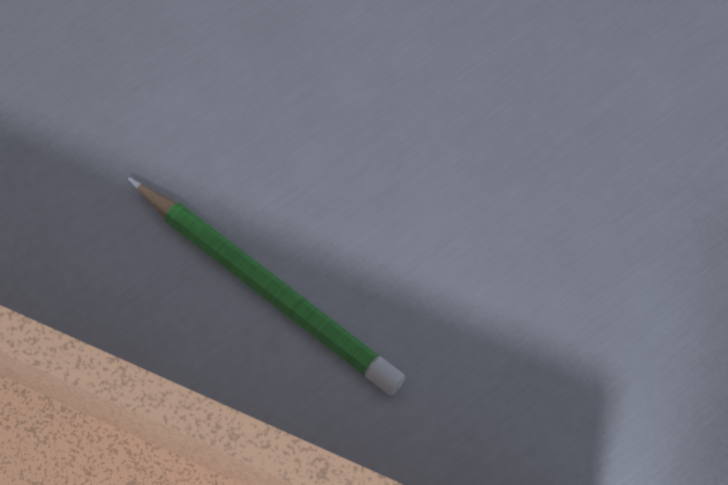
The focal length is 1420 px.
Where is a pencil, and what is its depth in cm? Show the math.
Position in the image: (275, 291)
Edge pixels: (128, 178), (399, 386)
Size in the image = √((399 - 128)² + (386 - 178)²) = 342 px
Physical size ≈ 14.0 cm
Distance from the camera = focal length × physical size / size in the image = 1420 × 14.0 / 342 = 58.1 cm
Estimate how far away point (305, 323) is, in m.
0.560
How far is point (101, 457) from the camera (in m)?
0.551
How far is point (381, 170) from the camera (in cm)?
58.4
